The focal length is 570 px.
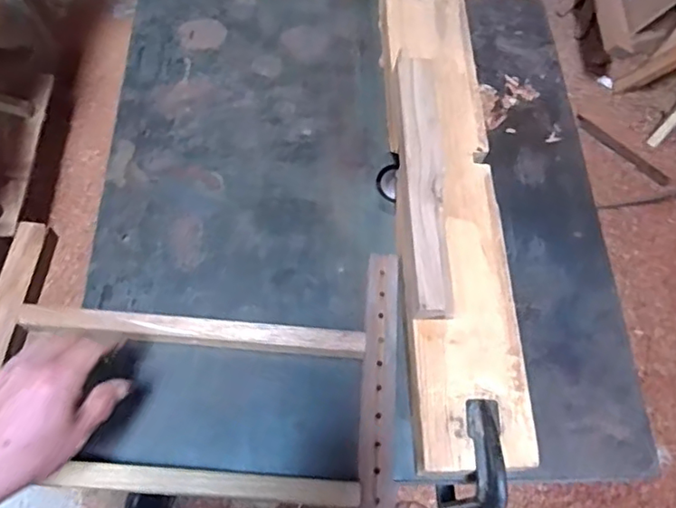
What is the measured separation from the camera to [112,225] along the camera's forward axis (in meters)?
0.612

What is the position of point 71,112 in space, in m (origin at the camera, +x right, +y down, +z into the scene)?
(-0.776, -0.411, 1.638)

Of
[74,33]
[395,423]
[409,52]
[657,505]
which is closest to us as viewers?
[395,423]

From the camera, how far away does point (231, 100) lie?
0.702m

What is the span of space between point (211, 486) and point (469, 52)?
0.563 m

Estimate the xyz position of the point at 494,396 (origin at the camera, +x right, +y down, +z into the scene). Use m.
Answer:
(0.143, 0.130, 0.527)

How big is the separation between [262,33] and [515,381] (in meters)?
0.536

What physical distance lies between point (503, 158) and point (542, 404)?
0.963ft

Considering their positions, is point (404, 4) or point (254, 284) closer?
point (254, 284)

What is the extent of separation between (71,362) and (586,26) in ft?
6.472

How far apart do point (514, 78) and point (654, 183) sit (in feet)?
3.814

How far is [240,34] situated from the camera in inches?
29.42

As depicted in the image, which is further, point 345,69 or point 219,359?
point 345,69

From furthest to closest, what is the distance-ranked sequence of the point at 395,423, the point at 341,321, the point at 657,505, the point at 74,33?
1. the point at 74,33
2. the point at 657,505
3. the point at 341,321
4. the point at 395,423

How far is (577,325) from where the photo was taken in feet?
2.017

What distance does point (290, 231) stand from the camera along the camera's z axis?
2.075 ft

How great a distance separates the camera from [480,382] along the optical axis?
532mm

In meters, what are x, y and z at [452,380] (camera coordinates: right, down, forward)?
(0.105, 0.117, 0.530)

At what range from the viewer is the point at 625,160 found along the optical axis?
1721 millimetres

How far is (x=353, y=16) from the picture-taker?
78.6cm

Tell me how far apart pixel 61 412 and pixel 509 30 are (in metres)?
0.723

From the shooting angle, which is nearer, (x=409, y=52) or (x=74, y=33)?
(x=409, y=52)

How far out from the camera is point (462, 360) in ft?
1.765
